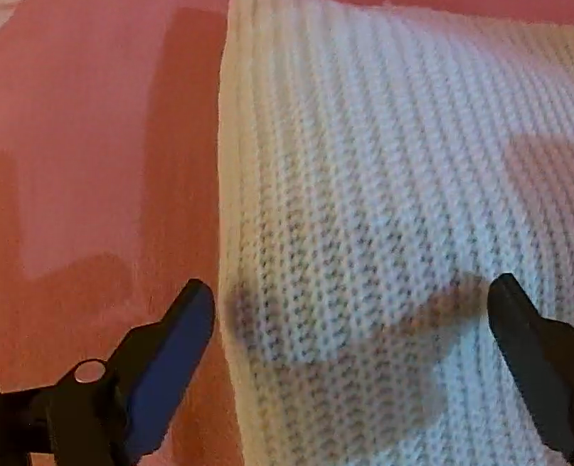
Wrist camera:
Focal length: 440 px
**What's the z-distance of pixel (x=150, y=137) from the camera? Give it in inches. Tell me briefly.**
8.2 in, roughly.

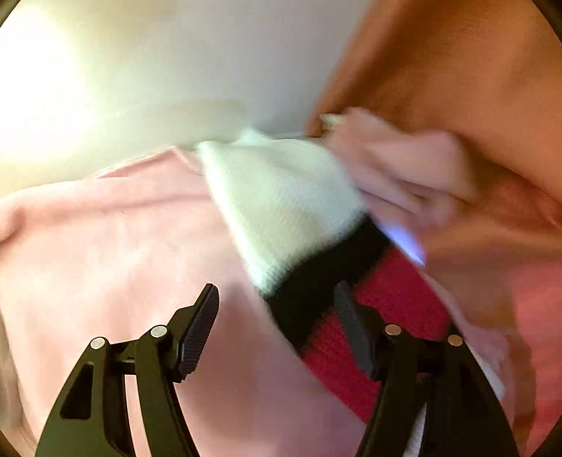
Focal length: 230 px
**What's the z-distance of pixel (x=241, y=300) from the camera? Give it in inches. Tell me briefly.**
4.6 in, roughly.

